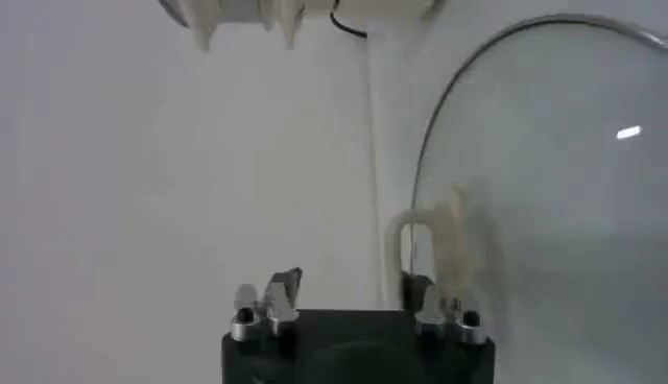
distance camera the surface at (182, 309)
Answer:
47.8 centimetres
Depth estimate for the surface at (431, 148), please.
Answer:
30.9 centimetres
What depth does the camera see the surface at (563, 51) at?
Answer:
16.1 centimetres
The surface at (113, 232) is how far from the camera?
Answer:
47.7 centimetres
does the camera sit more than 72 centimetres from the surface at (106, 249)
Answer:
nope
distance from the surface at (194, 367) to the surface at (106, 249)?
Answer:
20.3 centimetres
